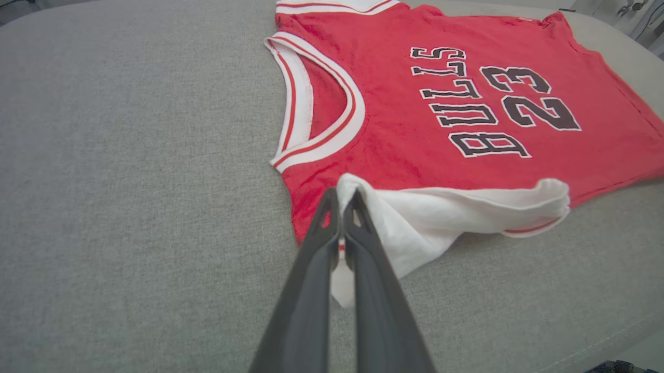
How far do you reckon the spot at pixel (277, 153) is from the spot at pixel (233, 311)? Report lengths in cm. Answer in JSON.
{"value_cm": 10.9}

Tell me if the spot at pixel (233, 311) is nearer to the camera than 40 centimeters. Answer in JSON.
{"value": true}

depth of the spot at pixel (169, 263)
Report lengths in cm. Answer in JSON.
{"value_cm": 14.9}

